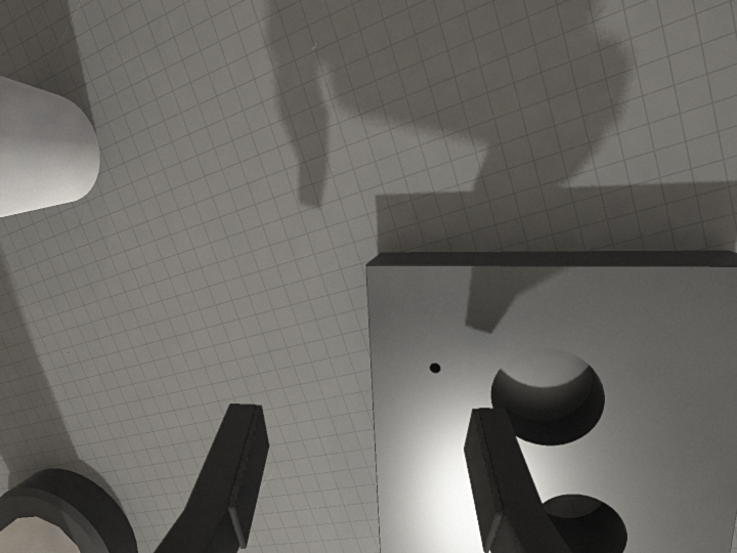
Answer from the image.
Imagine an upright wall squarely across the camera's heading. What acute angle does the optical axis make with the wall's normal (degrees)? 71°
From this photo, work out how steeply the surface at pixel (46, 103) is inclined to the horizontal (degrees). 82°
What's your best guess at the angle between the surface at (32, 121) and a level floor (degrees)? 83°
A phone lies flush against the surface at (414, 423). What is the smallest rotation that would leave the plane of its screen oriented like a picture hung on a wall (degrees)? 90°
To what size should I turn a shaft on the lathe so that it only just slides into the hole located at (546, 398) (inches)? 1.5 inches
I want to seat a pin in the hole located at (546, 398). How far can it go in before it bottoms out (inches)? 0.7 inches
